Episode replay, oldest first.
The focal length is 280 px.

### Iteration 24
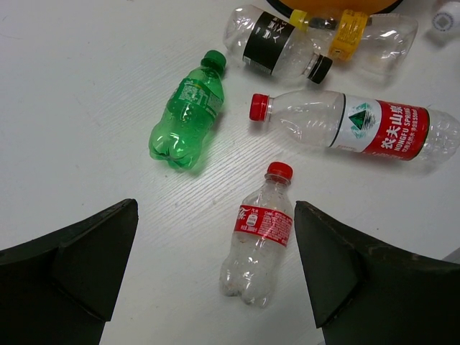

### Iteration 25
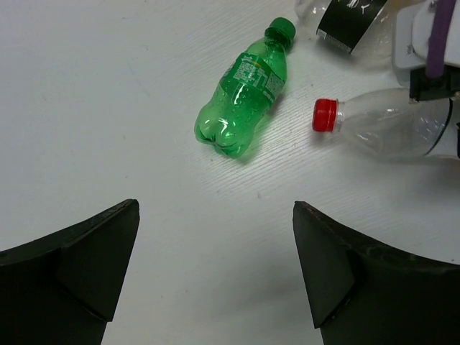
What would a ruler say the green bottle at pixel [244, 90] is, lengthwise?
15.8 centimeters.
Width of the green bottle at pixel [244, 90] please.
5.9 centimeters.
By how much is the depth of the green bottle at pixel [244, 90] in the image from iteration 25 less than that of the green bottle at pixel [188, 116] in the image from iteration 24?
4.4 centimeters.
